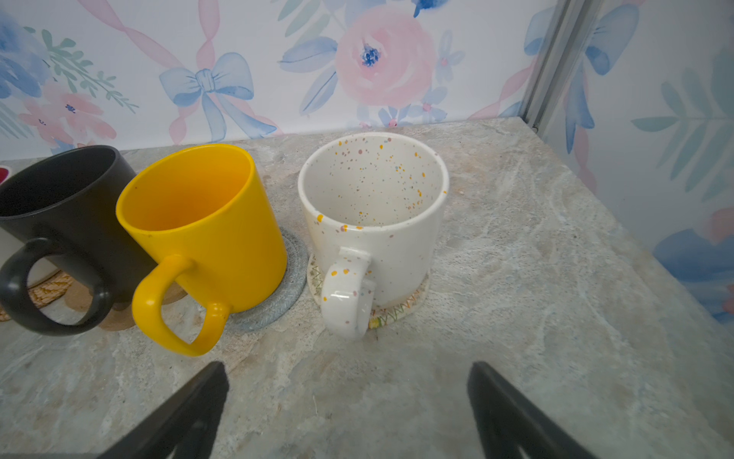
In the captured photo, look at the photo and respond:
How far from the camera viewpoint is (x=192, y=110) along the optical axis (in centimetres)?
42.6

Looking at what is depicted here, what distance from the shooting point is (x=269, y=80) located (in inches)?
15.62

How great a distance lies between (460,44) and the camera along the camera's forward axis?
36.4 centimetres

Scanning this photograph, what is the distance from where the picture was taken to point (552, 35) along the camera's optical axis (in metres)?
0.345

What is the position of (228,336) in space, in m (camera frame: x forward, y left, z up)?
(0.204, 0.094, -0.079)

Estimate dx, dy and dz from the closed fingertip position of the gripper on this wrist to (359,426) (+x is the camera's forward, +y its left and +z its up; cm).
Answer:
(6.4, -0.9, -6.3)

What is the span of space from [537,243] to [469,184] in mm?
93

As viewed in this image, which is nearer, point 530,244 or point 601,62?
point 530,244

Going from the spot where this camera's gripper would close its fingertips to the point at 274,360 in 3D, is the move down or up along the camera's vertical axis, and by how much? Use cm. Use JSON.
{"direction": "down", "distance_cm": 3.9}

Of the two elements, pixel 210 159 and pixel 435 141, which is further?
pixel 435 141

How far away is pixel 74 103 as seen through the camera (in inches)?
16.44

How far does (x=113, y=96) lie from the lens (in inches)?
16.18

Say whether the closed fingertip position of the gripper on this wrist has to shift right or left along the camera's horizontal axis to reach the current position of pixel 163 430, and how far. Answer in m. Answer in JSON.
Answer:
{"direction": "left", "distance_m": 0.045}

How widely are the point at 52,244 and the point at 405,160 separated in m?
0.241

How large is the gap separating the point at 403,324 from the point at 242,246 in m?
0.128

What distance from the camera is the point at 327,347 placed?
191 mm

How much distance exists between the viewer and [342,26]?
35.2cm

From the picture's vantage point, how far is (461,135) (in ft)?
1.199

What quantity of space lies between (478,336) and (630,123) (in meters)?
0.300

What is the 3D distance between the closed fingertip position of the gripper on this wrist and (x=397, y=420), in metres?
0.093

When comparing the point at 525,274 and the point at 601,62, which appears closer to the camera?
the point at 525,274

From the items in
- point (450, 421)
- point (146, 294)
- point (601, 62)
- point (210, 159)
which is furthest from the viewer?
point (601, 62)

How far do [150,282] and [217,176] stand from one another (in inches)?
3.65

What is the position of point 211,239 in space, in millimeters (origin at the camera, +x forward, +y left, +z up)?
(143, 75, -5)

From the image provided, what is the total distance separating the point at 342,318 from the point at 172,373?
15.8 cm

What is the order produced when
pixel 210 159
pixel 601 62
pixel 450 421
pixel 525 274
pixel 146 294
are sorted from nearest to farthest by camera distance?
1. pixel 146 294
2. pixel 450 421
3. pixel 210 159
4. pixel 525 274
5. pixel 601 62

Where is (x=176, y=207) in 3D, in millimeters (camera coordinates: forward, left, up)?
(193, 127, 15)
